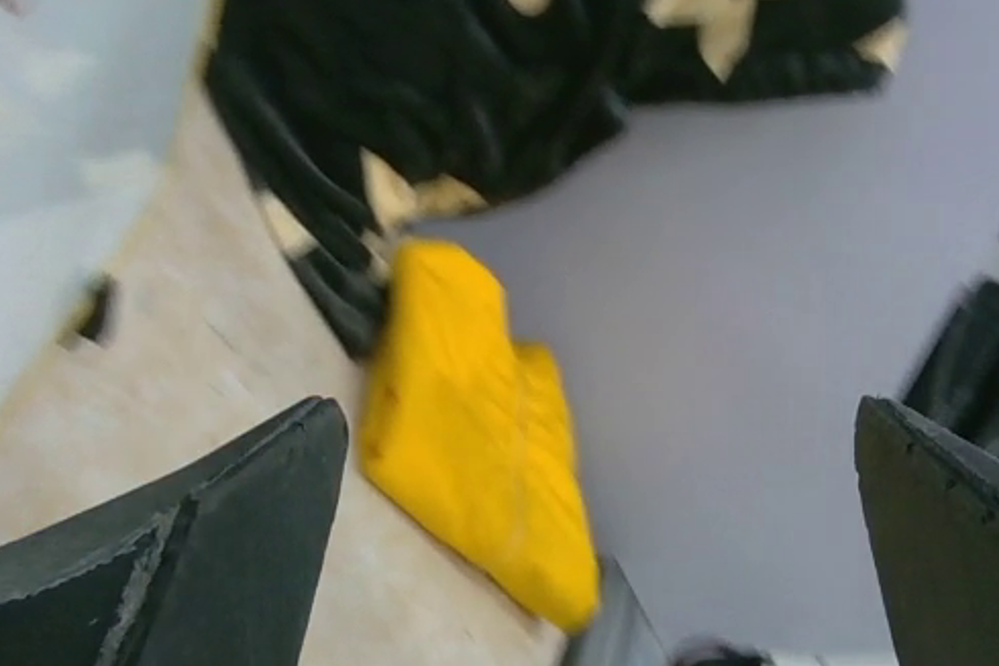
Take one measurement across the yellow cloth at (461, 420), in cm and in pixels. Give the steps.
Physical span ≈ 27.2 cm
Edges: (428, 242), (490, 574)
Span in the image = √((490 − 428)² + (574 − 242)²) = 338 px
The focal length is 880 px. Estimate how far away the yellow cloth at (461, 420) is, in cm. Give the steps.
Depth = focal length × physical span / span in the image = 880 × 27.2 / 338 = 70.8 cm
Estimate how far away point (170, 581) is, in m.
0.087
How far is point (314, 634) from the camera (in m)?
0.452
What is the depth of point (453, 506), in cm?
60.9
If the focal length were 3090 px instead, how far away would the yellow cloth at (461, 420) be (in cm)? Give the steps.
Depth = focal length × physical span / span in the image = 3090 × 27.2 / 338 = 248.7 cm
